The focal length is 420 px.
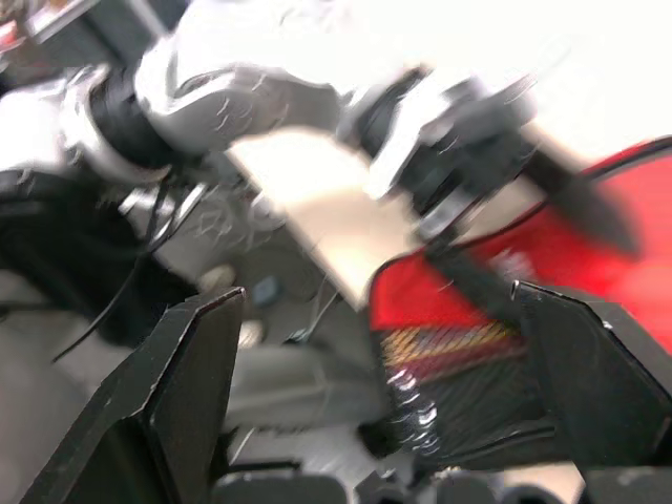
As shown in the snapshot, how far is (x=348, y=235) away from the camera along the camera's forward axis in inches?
12.50

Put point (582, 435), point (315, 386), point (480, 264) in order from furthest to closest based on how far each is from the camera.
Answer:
point (315, 386)
point (480, 264)
point (582, 435)

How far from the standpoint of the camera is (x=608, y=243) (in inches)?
7.81

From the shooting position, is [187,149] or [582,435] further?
[187,149]

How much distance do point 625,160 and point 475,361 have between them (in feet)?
0.449

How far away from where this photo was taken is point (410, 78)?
0.194m

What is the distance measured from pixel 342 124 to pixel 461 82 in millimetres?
62

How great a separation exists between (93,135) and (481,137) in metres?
0.203

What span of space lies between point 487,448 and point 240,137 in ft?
0.657

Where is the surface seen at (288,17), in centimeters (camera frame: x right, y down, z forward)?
(-2.0, -11.0, 19.3)

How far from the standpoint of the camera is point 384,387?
218 millimetres

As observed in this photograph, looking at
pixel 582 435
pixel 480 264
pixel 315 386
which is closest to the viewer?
pixel 582 435

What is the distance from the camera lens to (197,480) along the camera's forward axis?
0.071 metres

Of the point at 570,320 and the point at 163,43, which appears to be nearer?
the point at 570,320

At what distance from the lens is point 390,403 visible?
21.4 cm

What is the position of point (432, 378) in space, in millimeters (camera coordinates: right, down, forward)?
(52, 65, 211)

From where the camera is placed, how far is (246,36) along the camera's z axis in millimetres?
193

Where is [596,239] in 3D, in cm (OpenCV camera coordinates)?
(13.0, -0.6, 20.0)

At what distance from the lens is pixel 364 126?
0.205m

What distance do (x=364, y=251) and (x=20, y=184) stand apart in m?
0.216

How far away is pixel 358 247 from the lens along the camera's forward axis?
1.010 ft

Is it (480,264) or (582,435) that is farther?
(480,264)

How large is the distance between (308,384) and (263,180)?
245mm
